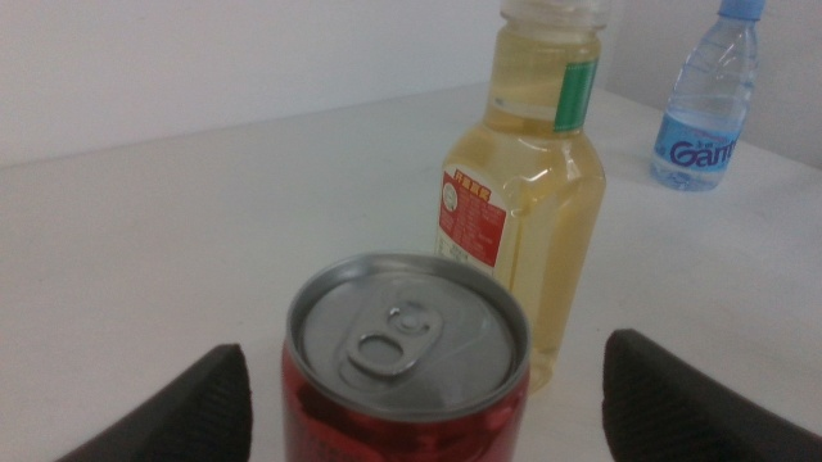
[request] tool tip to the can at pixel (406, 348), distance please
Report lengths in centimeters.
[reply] roughly 0.9 cm
